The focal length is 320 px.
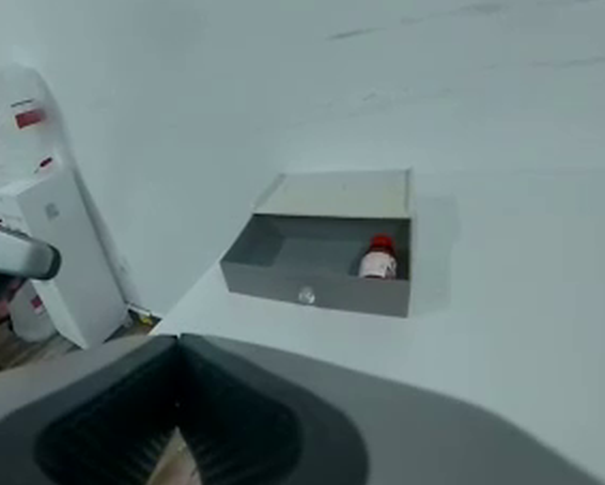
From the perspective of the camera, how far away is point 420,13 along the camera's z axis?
1.535 feet

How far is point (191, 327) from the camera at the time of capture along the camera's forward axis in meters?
0.354

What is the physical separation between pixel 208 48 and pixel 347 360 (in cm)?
61.1

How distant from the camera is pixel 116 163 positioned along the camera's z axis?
826 mm

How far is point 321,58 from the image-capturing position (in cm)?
54.5

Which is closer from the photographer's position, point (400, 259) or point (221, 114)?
point (400, 259)

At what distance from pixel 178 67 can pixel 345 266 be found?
552mm

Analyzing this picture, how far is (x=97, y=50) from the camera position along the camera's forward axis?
62.6cm

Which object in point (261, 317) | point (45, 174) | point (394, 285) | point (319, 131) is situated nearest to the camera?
point (394, 285)

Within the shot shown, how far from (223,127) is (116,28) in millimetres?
381

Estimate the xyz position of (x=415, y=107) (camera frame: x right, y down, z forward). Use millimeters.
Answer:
(209, -224, 560)

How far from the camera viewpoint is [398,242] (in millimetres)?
405

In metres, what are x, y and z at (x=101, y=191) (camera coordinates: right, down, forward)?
(-0.655, -0.155, 0.920)

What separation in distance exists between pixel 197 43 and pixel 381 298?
1.944 feet

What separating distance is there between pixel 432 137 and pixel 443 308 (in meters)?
0.350

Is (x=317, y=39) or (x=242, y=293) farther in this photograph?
(x=317, y=39)

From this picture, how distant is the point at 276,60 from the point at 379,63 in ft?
0.618

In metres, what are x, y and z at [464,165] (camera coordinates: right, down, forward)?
(0.299, -0.126, 0.594)

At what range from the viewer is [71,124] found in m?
0.797

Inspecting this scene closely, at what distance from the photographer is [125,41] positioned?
0.598 m

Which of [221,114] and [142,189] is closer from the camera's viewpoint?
[221,114]

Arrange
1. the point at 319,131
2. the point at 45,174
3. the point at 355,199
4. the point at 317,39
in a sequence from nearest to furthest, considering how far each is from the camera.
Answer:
the point at 355,199 → the point at 317,39 → the point at 319,131 → the point at 45,174

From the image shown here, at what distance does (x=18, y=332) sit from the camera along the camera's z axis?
3.553 ft
